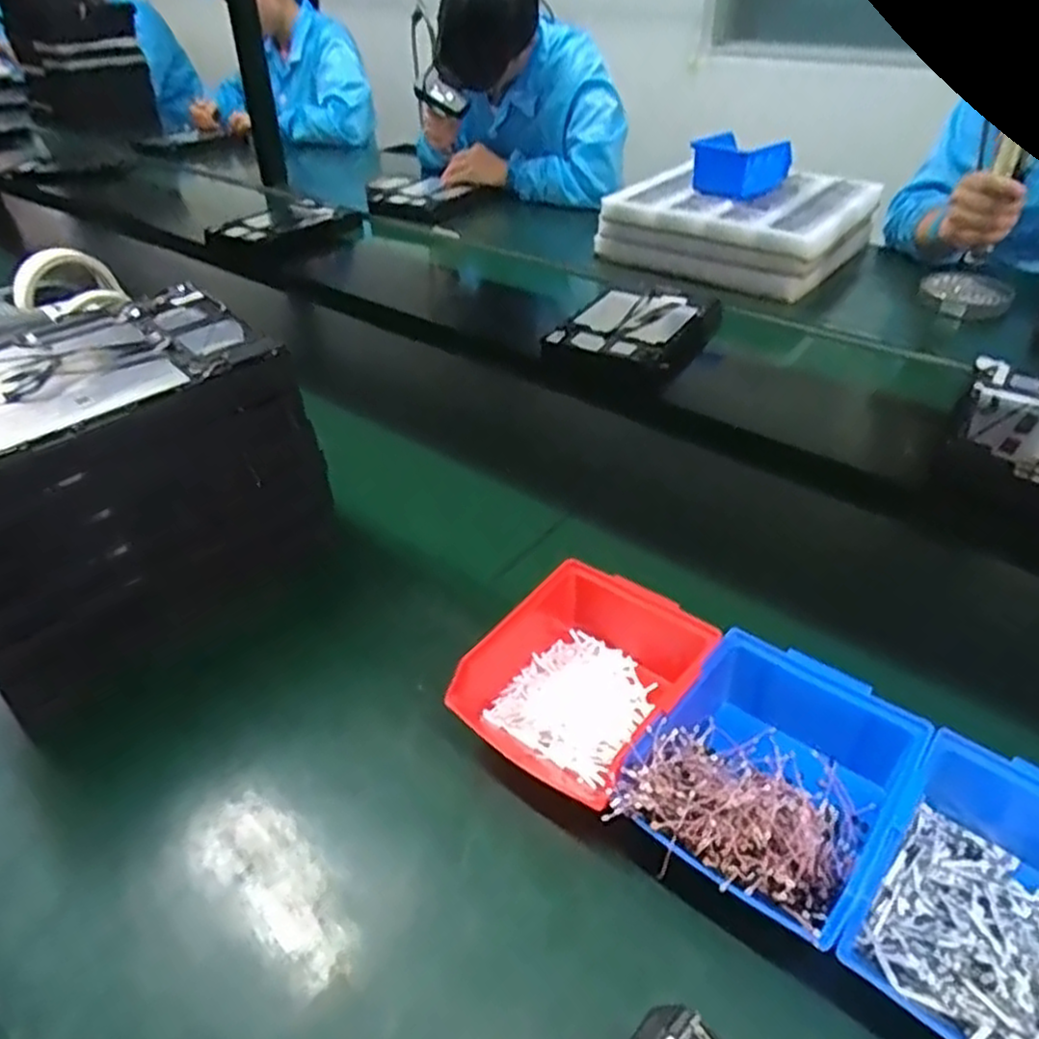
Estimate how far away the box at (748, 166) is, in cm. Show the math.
Opposite edges: (691, 146), (792, 161)
Actual size ≈ 15.9 cm
Size in pixels = √((792 − 691)² + (161 − 146)²) = 102 px
Focal length ≈ 730 px
Distance from the camera = focal length × actual size / size in pixels = 730 × 15.9 / 102 = 113.8 cm
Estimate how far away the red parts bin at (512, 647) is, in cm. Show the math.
Opposite edges: (637, 583), (509, 762)
Actual size ≈ 14.4 cm
Size in pixels = √((637 − 509)² + (762 − 583)²) = 220 px
Distance from the camera = focal length × actual size / size in pixels = 730 × 14.4 / 220 = 47.8 cm
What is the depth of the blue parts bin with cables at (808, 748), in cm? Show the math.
Opposite edges: (636, 741), (863, 876)
Actual size ≈ 14.8 cm
Size in pixels = √((863 − 636)² + (876 − 741)²) = 264 px
Distance from the camera = focal length × actual size / size in pixels = 730 × 14.8 / 264 = 40.9 cm
